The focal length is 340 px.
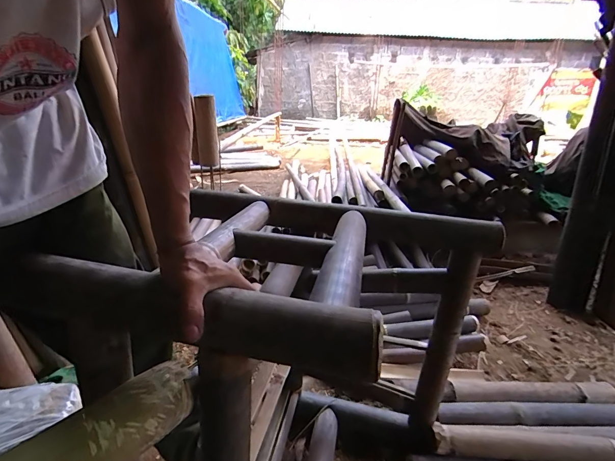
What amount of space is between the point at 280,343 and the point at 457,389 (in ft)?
3.07

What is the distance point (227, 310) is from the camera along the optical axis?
36.1 centimetres

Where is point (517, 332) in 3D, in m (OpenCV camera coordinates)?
(0.877, 0.424, 1.464)

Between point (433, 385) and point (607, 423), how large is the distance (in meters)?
0.57

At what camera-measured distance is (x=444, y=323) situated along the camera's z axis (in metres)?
0.83

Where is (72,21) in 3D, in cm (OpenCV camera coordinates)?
(-16.8, -14.9, 23.3)

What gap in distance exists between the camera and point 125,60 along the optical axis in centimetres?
35.0

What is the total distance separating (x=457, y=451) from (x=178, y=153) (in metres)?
0.93

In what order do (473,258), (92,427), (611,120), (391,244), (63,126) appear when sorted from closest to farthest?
(92,427)
(63,126)
(473,258)
(611,120)
(391,244)

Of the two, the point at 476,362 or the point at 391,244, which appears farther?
the point at 391,244

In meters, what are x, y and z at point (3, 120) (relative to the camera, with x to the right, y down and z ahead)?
(-0.248, -0.090, 0.267)

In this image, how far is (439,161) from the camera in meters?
2.03

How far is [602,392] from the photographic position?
3.746 feet

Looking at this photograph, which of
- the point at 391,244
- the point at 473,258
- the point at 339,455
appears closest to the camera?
the point at 473,258

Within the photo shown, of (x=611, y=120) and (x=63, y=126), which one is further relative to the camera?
(x=611, y=120)

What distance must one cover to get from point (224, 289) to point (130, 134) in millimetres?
204

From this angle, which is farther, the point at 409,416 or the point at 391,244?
the point at 391,244

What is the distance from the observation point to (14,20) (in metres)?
0.21

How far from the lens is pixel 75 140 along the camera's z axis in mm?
431

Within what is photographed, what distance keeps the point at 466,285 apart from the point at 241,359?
0.54m

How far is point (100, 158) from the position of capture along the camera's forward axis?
1.555 feet

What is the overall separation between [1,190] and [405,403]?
1013mm

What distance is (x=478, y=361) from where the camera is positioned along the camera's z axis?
1.30 metres
